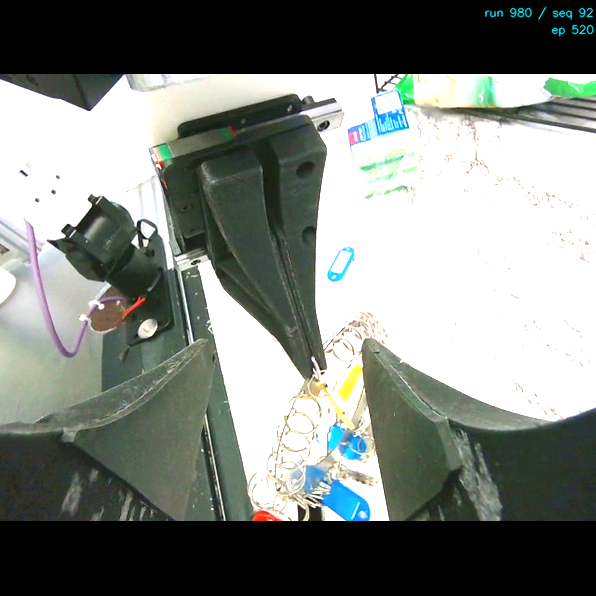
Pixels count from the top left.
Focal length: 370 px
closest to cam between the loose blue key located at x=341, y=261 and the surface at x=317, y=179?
surface at x=317, y=179
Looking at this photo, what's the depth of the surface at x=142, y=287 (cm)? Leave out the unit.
51.0
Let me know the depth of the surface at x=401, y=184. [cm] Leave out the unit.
45.1
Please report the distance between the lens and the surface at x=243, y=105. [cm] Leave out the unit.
13.7
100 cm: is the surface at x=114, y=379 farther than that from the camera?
No
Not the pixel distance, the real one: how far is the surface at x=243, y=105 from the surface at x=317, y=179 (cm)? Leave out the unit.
3.9
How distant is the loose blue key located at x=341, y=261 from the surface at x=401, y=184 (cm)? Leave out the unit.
12.6
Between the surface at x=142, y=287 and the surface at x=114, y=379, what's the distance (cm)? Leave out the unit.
12.9
